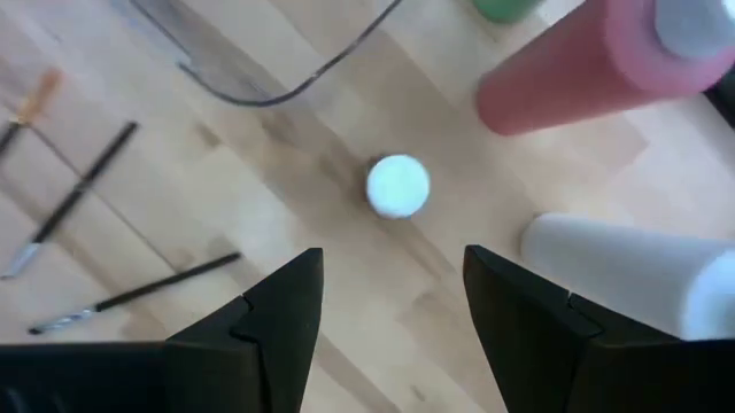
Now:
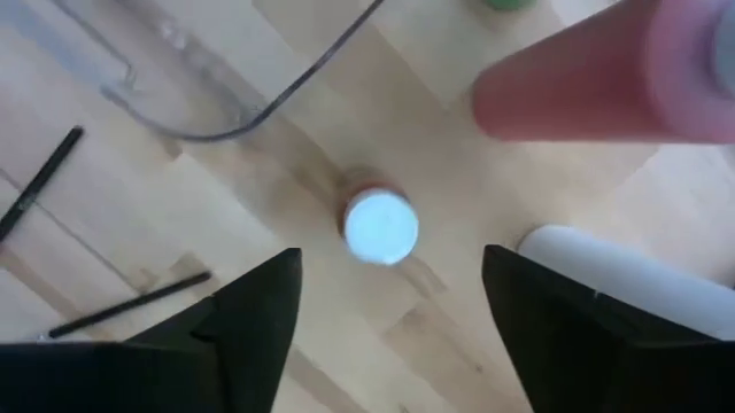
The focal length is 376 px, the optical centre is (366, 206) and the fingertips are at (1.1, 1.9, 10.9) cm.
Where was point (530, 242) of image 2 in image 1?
[532, 229]
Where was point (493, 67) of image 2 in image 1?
[493, 69]
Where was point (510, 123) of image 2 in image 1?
[511, 116]
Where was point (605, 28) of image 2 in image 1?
[580, 19]
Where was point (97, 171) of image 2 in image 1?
[145, 160]
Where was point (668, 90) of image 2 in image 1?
[632, 57]
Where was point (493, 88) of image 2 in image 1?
[494, 85]
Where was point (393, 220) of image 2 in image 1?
[411, 176]
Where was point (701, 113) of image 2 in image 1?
[660, 73]
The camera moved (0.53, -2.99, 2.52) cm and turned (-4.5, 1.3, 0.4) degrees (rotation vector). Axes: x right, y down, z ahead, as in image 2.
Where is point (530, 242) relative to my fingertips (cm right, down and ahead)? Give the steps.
Match in image 1: (532, 229)
Lens distortion: small
Without the rotation = (532, 229) rotated by (4.5, -1.3, -0.4) degrees = (522, 198)
Disparity in y = 198 − 242 = -44 px
Pixels from centre = 198 − 206 = -8 px
Depth = (focal length × move down − pixels from centre × move ahead) / disparity = (376 × (-2.99) − (-8) × 2.52) / (-44) = (-1124.24 − (-20.16)) / (-44) = -1104.08 / (-44) = 25.1 cm
Right of the camera = (x − centre x) × depth / focal length = (530 − 366) × 25.1 / 376 = 10.9 cm
Down from the camera = (y − centre y) × depth / focal length = (242 − 206) × 25.1 / 376 = 2.4 cm
Offset = (right, down, depth) − fingertips = (10.9, 2.4, 25.1) − (1.1, 1.9, 10.9) = (9.8, 0.5, 14.2) cm
Between the fingers? no
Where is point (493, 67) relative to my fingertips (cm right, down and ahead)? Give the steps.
Match in image 1: (493, 69)
Lens distortion: small
Without the rotation = (493, 69) rotated by (4.5, -1.3, -0.4) degrees = (486, 35)
Disparity in y = 35 − 67 = -32 px
Pixels from centre = 35 − 206 = -171 px
Depth = (focal length × move down − pixels from centre × move ahead) / disparity = (376 × (-2.99) − (-171) × 2.52) / (-32) = (-1124.24 − (-430.92)) / (-32) = -693.32 / (-32) = 21.7 cm
Right of the camera = (x − centre x) × depth / focal length = (493 − 366) × 21.7 / 376 = 7.3 cm
Down from the camera = (y − centre y) × depth / focal length = (67 − 206) × 21.7 / 376 = -8.0 cm
Offset = (right, down, depth) − fingertips = (7.3, -8.0, 21.7) − (1.1, 1.9, 10.9) = (6.2, -9.9, 10.8) cm
Between the fingers? no
